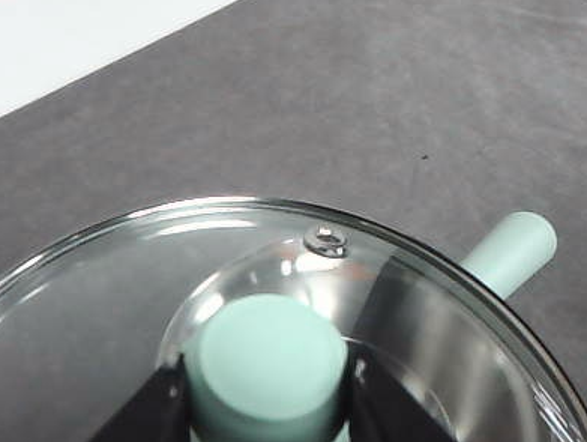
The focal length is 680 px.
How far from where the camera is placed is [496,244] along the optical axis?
35.9 cm

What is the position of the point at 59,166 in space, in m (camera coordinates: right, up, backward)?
(-0.186, 0.044, -0.536)

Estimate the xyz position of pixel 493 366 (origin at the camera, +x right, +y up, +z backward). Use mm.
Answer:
(52, -38, -180)

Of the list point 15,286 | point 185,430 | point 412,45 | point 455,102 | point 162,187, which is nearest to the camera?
point 185,430

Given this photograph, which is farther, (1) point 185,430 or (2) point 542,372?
(2) point 542,372

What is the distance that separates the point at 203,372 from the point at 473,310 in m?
0.099

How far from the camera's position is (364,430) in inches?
3.76

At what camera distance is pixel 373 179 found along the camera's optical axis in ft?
1.826

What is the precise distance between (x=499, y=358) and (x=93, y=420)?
104mm

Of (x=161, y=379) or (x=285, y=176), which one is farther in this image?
(x=285, y=176)

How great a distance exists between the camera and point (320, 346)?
119 mm

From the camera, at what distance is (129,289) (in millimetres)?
185

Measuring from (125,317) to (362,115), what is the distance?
0.459m

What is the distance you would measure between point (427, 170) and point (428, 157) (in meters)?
0.017

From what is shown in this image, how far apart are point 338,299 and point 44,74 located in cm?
47.6

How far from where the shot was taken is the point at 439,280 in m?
0.193

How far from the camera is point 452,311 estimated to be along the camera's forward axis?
18.9 centimetres

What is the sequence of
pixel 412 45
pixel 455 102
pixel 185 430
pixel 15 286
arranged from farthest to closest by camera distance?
pixel 412 45, pixel 455 102, pixel 15 286, pixel 185 430

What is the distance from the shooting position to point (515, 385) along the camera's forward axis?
0.579 ft

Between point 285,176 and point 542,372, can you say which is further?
point 285,176

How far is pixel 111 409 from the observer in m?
0.169

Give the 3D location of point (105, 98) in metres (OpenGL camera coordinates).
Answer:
(-0.166, 0.109, -0.597)

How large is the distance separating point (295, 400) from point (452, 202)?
45.5cm
